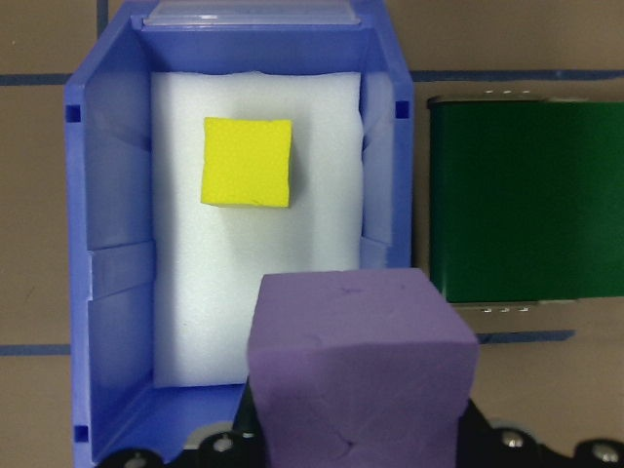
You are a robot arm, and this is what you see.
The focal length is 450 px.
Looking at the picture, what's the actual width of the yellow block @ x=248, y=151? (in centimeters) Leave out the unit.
5.7
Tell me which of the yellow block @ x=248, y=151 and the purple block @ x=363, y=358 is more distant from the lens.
yellow block
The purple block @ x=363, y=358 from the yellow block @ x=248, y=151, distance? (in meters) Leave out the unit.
0.222
